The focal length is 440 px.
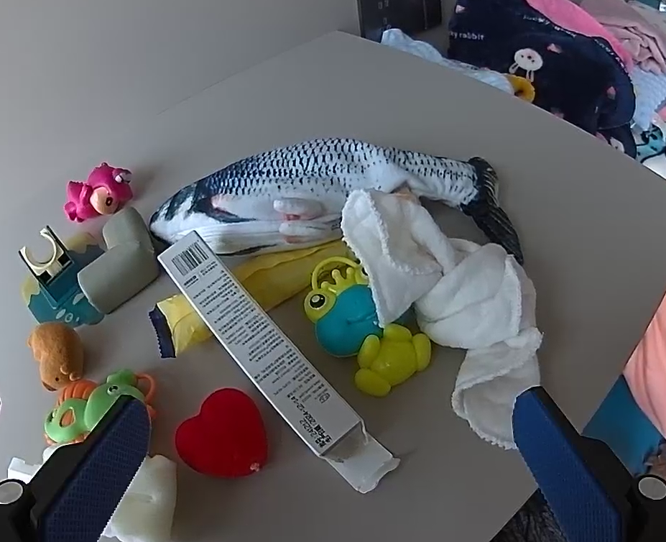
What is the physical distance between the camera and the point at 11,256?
1.120ft

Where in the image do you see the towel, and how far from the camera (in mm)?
[465,292], 211 mm

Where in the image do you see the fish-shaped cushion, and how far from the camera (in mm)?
[300, 177], 271 mm

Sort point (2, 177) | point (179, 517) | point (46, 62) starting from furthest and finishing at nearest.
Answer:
point (2, 177) > point (46, 62) > point (179, 517)

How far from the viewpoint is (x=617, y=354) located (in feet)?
0.725

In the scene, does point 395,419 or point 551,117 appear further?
point 551,117

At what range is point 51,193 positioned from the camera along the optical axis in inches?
15.44

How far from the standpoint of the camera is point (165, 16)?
1.289 feet

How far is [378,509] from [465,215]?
20.2 cm

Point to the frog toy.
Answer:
(350, 320)

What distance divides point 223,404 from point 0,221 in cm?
37.1

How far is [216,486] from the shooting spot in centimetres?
20.6

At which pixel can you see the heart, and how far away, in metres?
(220, 432), 0.204 metres

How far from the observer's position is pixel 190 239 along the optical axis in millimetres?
240

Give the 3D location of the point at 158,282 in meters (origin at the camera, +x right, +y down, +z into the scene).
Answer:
(-0.123, 0.008, 0.296)

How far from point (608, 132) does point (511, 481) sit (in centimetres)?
53.0

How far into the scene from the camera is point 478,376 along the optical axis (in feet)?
0.636

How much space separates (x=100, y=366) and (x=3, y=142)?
0.937 feet

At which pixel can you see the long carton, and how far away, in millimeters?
(257, 342), 214 millimeters

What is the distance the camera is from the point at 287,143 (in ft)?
1.242

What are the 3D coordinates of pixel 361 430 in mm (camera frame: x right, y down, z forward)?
(15, 82, 218)

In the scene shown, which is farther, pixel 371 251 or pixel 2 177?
pixel 2 177

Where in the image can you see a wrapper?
(250, 280)
